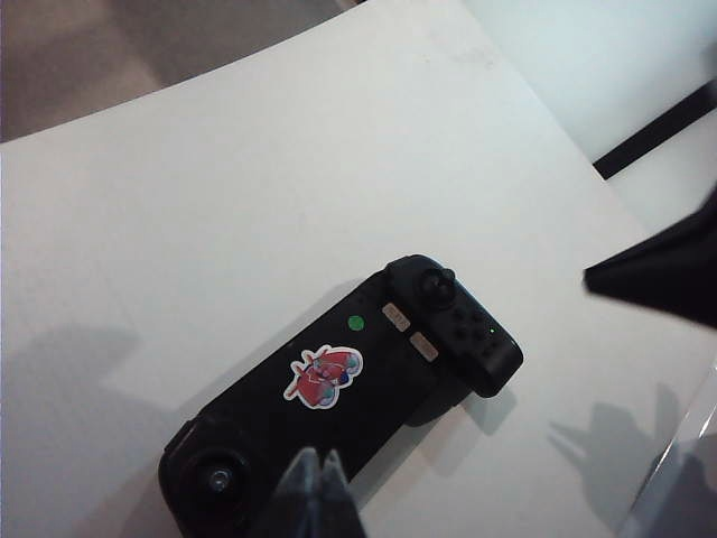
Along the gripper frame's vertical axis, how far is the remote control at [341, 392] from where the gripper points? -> 4.8 in down
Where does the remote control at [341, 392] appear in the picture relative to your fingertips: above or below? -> above
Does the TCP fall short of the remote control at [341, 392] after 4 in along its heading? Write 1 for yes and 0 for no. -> 1
